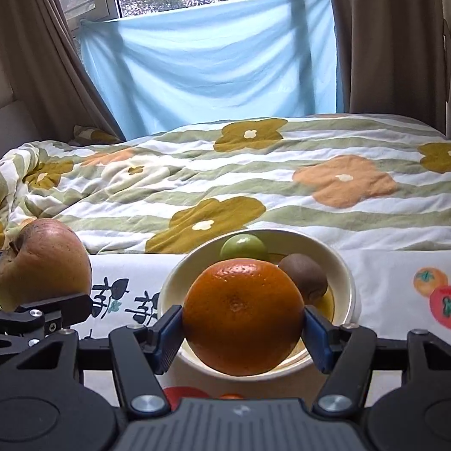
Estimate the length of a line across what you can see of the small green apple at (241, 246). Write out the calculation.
Real span ≈ 4.9 cm
Endpoints: (222, 246), (267, 247)
Apparent span = √((267 - 222)² + (247 - 246)²) = 45 px
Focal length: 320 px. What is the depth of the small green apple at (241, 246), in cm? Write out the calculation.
Distance = focal length × real span / apparent span = 320 × 4.9 / 45 = 34.8 cm
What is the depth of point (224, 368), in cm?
12.3
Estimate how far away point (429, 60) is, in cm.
107.6
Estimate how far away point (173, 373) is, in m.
0.291
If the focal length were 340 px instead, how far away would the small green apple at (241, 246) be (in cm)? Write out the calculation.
Distance = focal length × real span / apparent span = 340 × 4.9 / 45 = 37.0 cm
